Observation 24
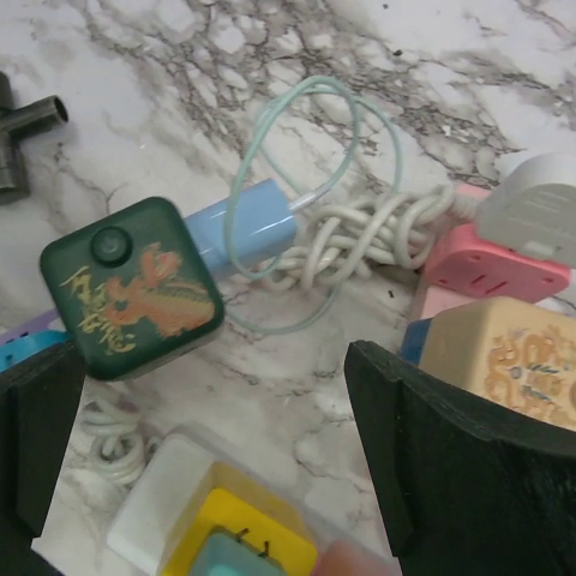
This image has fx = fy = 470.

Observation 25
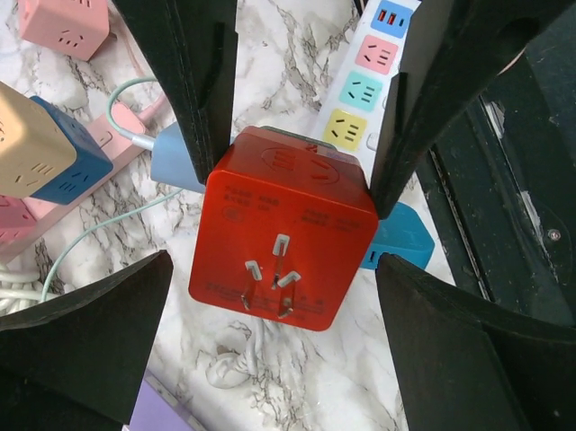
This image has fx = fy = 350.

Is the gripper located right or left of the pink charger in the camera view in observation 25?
right

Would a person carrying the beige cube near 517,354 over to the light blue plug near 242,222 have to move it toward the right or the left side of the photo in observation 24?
left

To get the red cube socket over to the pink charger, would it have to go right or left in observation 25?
left

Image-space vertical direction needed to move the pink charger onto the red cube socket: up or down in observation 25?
down

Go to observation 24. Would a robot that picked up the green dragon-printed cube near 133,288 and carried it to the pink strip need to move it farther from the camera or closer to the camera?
farther

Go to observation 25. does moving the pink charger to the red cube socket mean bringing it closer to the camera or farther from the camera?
closer

